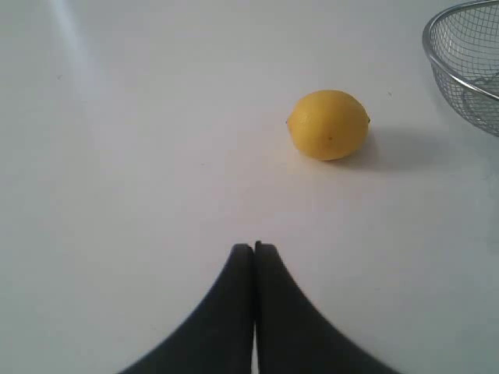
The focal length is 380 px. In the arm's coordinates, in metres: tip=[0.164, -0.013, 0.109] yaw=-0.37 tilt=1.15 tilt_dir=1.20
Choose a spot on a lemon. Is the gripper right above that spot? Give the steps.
Lemon: pixel (327, 125)
Going straight down, the gripper lands: below the picture
Error right in the picture ≈ 0.056 m
Error up in the picture ≈ 0.160 m
Picture right, in the arm's axes = (cos(yaw), sin(yaw)) = (cos(-0.37), sin(-0.37)) = (0.932, -0.362)
Picture up, in the arm's axes = (-sin(yaw), cos(yaw)) = (0.362, 0.932)
Move = error right * picture right + error up * picture up = 0.056 * (0.932, -0.362) + 0.160 * (0.362, 0.932) = (0.110, 0.129) m
Goal = tip + move = (0.164, -0.013) + (0.110, 0.129) = (0.274, 0.116) m
Distance to move = sqrt(0.110^2 + 0.129^2) = 0.170 m
Lined up (within 0.02 m)? 0.170 >= 0.02, so no
